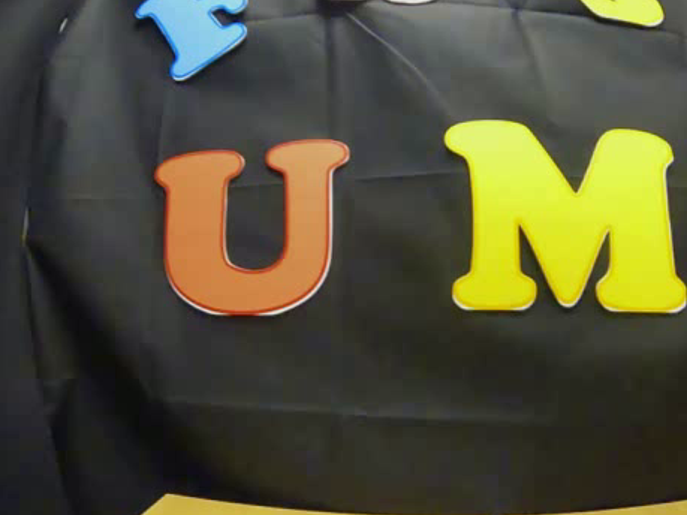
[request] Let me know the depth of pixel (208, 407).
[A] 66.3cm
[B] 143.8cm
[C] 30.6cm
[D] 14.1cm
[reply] [A]
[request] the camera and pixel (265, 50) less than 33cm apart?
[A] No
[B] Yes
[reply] [A]
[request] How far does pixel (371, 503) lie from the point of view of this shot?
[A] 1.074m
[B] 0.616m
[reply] [B]
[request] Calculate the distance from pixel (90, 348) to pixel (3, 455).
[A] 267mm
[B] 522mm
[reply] [A]
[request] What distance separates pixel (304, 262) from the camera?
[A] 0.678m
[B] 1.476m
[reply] [A]
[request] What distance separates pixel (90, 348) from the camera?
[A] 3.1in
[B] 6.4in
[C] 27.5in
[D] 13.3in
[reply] [C]
